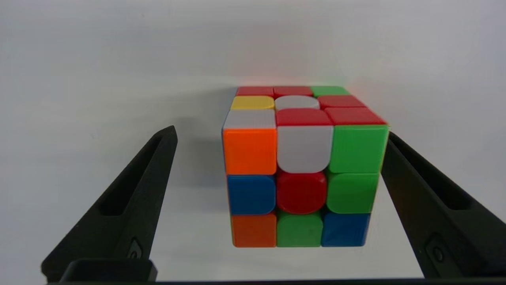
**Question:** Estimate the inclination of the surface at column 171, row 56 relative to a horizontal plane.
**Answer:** 0°.

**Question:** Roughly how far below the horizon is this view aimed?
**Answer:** 66°.

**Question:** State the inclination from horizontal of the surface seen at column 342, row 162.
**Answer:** 2°.

